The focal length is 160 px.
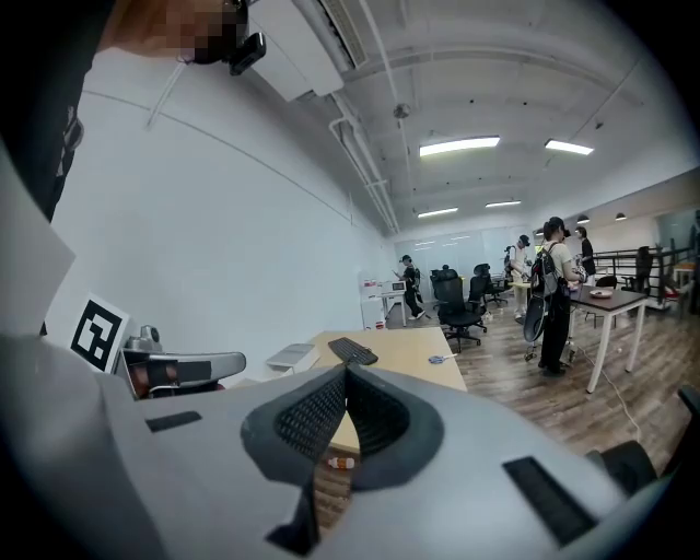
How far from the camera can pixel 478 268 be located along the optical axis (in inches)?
85.67

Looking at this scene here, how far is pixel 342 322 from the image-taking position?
188.9cm

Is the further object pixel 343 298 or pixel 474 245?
pixel 474 245

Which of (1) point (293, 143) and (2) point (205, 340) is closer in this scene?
(2) point (205, 340)

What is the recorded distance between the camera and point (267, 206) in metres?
1.014

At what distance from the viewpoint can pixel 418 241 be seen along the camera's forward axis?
5.067m

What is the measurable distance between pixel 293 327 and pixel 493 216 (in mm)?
6374

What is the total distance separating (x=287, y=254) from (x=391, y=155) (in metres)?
3.245

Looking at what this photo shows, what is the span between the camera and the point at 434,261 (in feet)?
16.184

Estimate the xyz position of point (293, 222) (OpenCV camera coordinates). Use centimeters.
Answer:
(-45.9, -48.8, 127.4)

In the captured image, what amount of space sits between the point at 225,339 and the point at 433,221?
18.908 feet

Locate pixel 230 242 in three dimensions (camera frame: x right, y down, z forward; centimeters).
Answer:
(-62.9, -21.0, 75.0)

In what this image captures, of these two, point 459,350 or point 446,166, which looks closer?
point 459,350

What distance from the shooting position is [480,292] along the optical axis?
2.196m

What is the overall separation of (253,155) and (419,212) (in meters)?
4.699

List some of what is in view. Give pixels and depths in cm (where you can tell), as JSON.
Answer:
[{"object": "keyboard", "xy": [351, 351], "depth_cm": 92.3}, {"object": "small bottle", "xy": [341, 462]}]

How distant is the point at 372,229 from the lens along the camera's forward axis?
12.999 feet

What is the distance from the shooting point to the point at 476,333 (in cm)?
232.7
